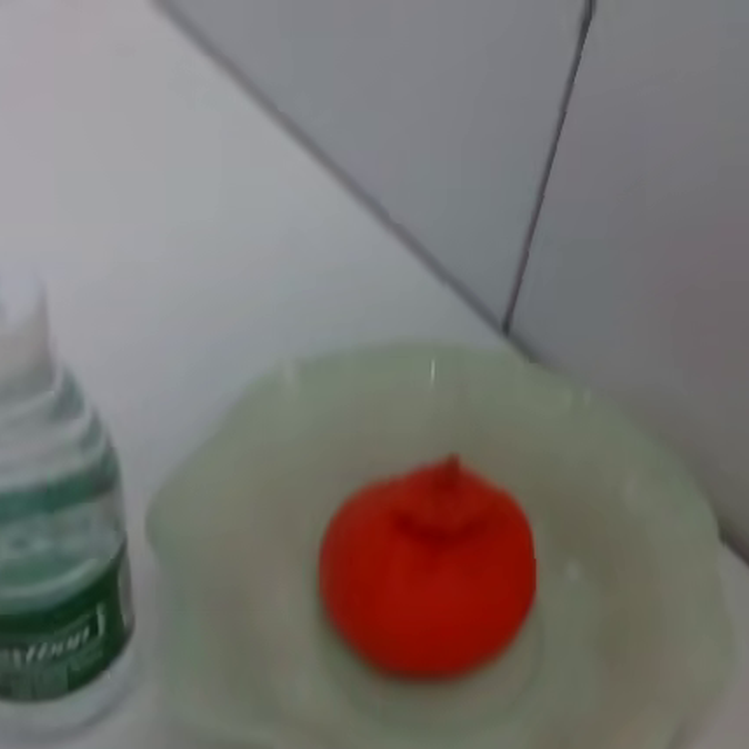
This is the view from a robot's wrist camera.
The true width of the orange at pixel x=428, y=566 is 86 millimeters.
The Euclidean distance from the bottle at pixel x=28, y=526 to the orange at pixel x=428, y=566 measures 142 millimeters.
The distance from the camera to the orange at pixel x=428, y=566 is 393 millimeters.
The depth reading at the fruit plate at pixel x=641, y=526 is 448 millimeters.
